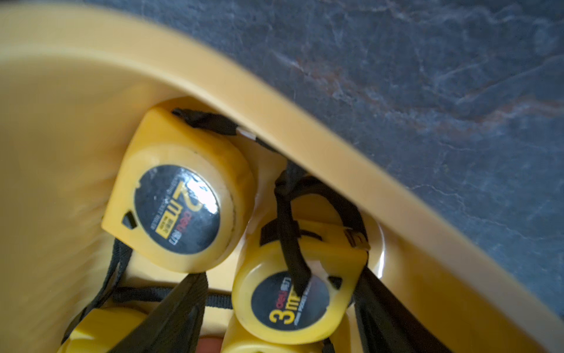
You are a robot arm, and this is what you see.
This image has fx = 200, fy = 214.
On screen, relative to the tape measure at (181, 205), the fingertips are lower.
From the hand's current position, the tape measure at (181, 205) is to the left.
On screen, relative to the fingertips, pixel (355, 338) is lower.
